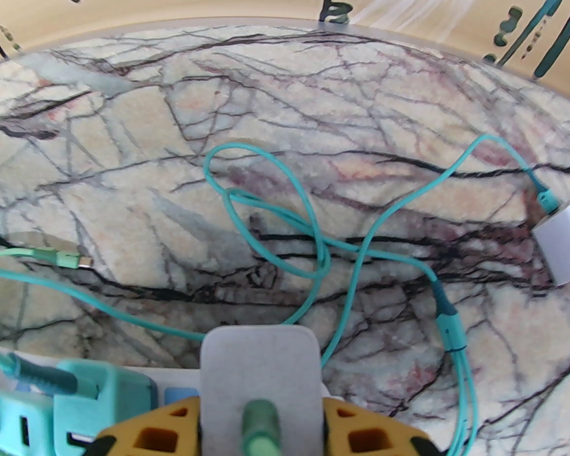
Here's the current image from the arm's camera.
For the log: distance between the white rounded block plug located at (259, 358) and the spot at pixel (522, 148)? Give it in centimetres.
=> about 28.1 centimetres
Give me the range from the camera to the spot at pixel (522, 148). Give it in centimetres.
=> about 22.7 centimetres
For this photo, is the spot at pixel (507, 113) or the white rounded block plug located at (259, 358) closer to the camera?
=> the white rounded block plug located at (259, 358)
How far away from the viewer does the spot at pixel (274, 161) sit? Give it in centimetres.
=> about 19.1 centimetres
